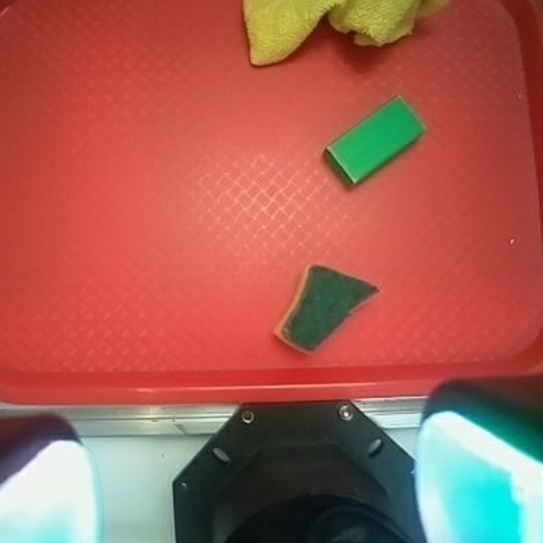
I need the width of the green block near (374,140).
A) 1.5 centimetres B) 6.1 centimetres C) 12.2 centimetres D) 3.0 centimetres

D) 3.0 centimetres

Tell me how far into the scene the red tray near (96,229) sits, measured from the camera.
A) 29.3 centimetres B) 19.1 centimetres

A) 29.3 centimetres

Can u tell how long the green block near (374,140) is
A) 4.6 centimetres B) 6.5 centimetres C) 3.2 centimetres

B) 6.5 centimetres

